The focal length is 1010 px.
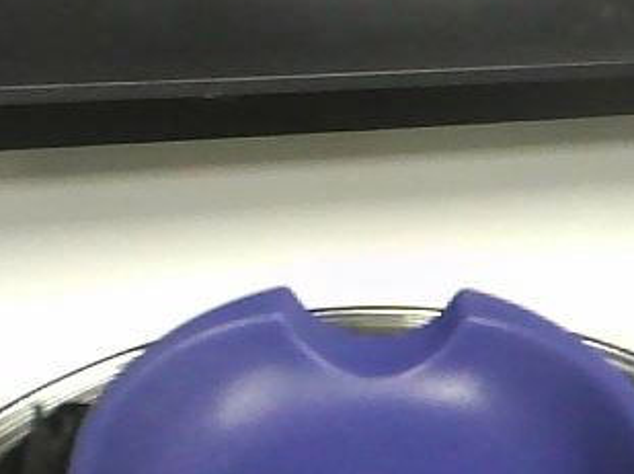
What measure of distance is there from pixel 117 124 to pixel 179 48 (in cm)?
3.8

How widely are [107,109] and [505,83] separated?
0.149 meters

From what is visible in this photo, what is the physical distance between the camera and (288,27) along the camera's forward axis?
38.1 centimetres

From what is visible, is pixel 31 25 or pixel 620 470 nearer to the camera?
pixel 620 470

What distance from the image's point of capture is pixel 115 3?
36.8cm

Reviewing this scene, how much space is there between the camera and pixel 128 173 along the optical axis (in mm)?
428

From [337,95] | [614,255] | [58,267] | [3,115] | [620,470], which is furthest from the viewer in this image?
[614,255]

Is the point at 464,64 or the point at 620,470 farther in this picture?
the point at 464,64

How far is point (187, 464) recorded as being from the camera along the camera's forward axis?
99mm

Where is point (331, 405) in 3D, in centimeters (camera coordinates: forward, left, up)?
(10.6, -0.2, -1.7)

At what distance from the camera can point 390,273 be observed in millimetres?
469

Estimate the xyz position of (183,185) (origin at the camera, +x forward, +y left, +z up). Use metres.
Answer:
(0.435, 0.057, 0.022)

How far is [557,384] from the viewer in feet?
0.335

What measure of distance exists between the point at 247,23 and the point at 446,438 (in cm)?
29.6

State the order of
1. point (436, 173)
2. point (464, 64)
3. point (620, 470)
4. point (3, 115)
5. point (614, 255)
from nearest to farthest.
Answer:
point (620, 470), point (3, 115), point (464, 64), point (436, 173), point (614, 255)

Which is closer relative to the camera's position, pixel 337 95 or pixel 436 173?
pixel 337 95

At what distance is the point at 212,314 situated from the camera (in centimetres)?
11.1

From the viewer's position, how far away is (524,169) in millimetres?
471

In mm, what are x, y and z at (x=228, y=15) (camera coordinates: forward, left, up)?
(377, 33, 83)

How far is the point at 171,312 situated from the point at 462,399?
351 mm

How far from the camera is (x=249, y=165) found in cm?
44.0
